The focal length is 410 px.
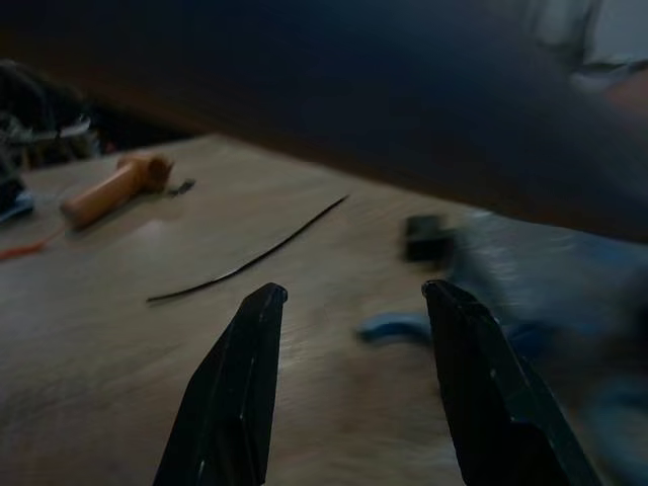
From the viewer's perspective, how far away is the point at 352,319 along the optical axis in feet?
0.895

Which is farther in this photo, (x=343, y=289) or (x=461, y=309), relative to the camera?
(x=343, y=289)

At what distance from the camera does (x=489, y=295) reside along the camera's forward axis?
243 millimetres

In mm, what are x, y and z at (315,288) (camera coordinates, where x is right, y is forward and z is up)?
(-9, 305, -34)

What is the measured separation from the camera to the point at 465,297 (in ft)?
0.303

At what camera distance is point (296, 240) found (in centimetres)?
36.3

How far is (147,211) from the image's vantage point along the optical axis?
43.8 cm

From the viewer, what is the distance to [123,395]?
0.768 feet

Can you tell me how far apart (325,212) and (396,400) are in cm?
21.9

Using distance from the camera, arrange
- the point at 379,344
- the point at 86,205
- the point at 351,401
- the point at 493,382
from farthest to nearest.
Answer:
1. the point at 86,205
2. the point at 379,344
3. the point at 351,401
4. the point at 493,382

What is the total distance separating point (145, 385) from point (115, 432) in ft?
0.099

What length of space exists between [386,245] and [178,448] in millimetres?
295

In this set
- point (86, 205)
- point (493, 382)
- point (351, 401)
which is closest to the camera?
point (493, 382)

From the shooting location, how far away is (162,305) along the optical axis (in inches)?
11.82

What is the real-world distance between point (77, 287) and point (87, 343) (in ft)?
0.249

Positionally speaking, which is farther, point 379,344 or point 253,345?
point 379,344

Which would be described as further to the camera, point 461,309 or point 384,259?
point 384,259

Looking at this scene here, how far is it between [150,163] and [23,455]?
0.328 m

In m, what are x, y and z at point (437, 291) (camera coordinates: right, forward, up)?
(0.027, 0.102, -0.012)

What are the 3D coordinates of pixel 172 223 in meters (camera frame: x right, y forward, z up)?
(-0.155, 0.411, 0.018)

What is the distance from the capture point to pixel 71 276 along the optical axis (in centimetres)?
34.1

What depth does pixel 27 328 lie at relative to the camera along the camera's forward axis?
288mm

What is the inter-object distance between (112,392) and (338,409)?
13.0cm
